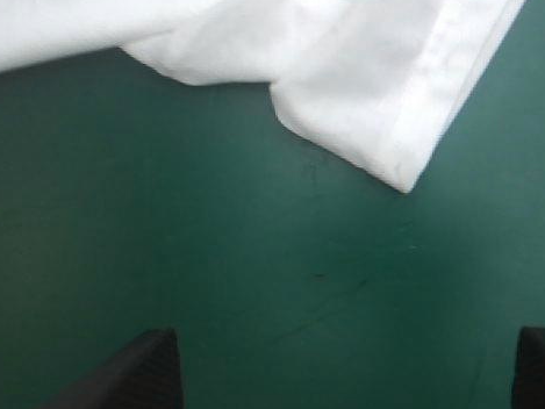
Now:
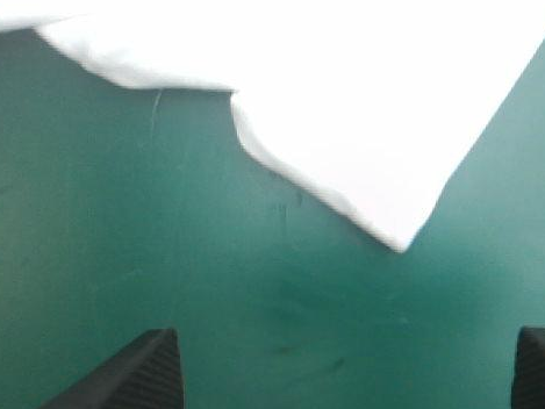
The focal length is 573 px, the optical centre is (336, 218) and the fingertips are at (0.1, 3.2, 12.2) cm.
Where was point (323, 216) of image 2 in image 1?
[344, 171]
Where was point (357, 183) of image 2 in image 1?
[369, 141]
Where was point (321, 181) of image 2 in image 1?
[341, 143]
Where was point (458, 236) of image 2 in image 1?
[452, 182]
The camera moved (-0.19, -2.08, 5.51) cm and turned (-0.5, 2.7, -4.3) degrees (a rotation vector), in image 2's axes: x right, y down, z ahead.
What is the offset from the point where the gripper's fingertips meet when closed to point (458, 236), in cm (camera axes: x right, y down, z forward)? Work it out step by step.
In image 1: (452, 182)
Lens distortion: small
Corrected for the turn = (452, 182) rotated by (0.5, -2.7, 4.3) degrees = (427, 185)
Shift in y = 185 - 236 = -51 px
Pixels from centre = 185 - 218 = -33 px
Depth = (focal length * move down - pixels from centre * move ahead) / shift = (573 * (-2.08) - (-33) * 5.51) / (-51) = (-1191.84 - (-181.83)) / (-51) = -1010.01 / (-51) = 19.8 cm
Right of the camera = (x - centre x) * depth / focal length = (458 - 336) * 19.8 / 573 = 4.2 cm
Down from the camera = (y - centre y) * depth / focal length = (236 - 218) * 19.8 / 573 = 0.6 cm
Offset = (right, down, depth) - fingertips = (4.2, 0.6, 19.8) - (0.1, 3.2, 12.2) = (4.1, -2.6, 7.6) cm
Between the fingers? no
